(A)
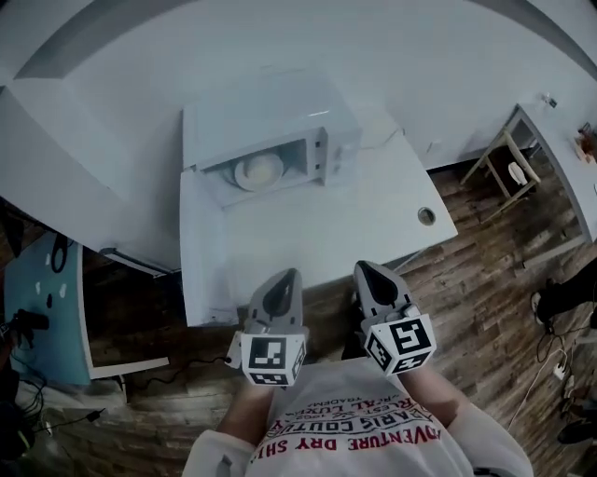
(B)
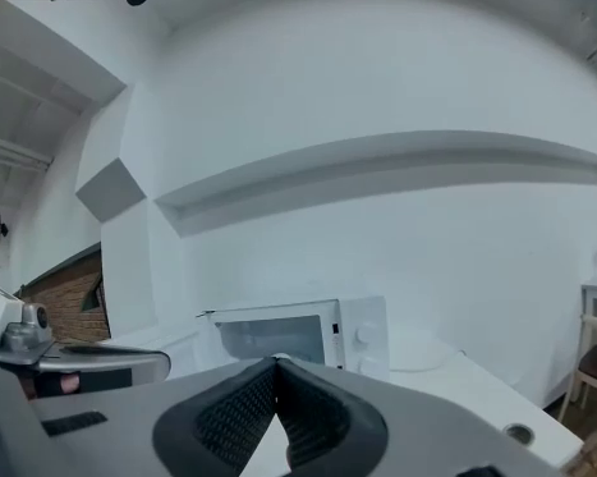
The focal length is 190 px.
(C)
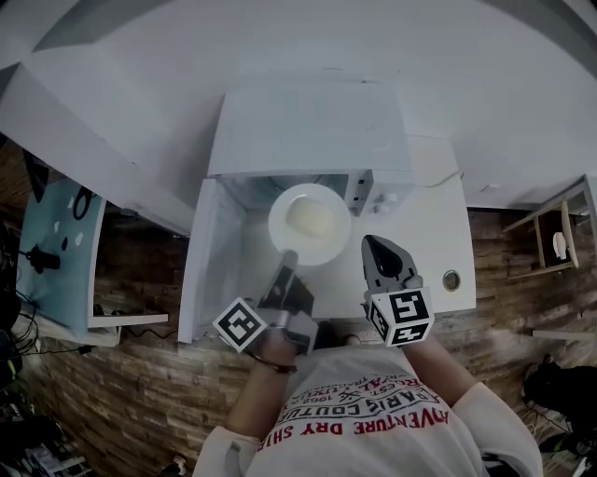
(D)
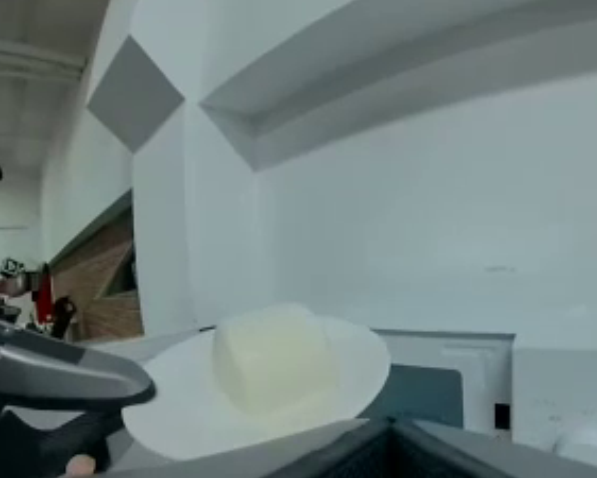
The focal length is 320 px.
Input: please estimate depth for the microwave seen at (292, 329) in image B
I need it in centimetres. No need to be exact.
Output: approximately 64 cm
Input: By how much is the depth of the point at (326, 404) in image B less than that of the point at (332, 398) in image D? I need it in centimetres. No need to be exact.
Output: 10 cm
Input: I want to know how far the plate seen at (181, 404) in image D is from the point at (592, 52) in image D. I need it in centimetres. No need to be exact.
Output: approximately 63 cm
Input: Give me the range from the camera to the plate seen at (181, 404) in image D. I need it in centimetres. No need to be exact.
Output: approximately 16 cm
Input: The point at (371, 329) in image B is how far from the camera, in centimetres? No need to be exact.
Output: approximately 36 cm
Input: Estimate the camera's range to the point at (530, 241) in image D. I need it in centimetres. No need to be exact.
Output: approximately 39 cm
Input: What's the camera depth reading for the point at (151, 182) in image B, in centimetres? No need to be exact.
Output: approximately 70 cm
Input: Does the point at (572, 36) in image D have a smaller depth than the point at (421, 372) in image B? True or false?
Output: true
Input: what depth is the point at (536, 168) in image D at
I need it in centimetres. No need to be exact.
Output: approximately 38 cm
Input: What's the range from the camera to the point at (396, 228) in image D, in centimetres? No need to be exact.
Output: approximately 57 cm
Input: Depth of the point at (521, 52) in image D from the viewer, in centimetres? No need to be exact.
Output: approximately 39 cm
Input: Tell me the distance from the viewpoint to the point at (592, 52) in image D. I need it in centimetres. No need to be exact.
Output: approximately 31 cm
